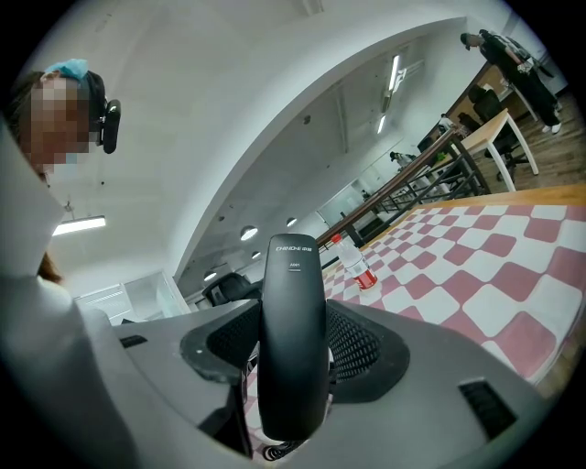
Operator: What's the z-distance of the point at <210, 265> from the camera?
Robot: 484.5 centimetres
Operator: The point at <387, 133> or the point at <173, 260>: which one is nearer the camera?
Robot: the point at <173, 260>
Operator: Locate the handset with one point.
Robot: <294, 311>
